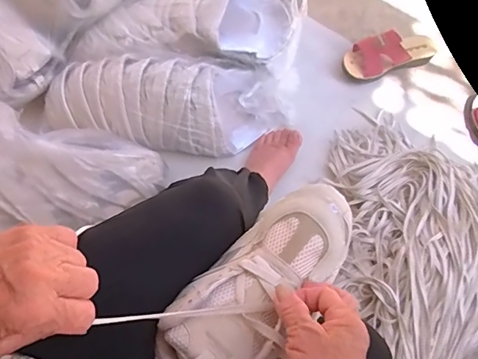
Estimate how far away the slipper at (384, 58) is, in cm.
97.8
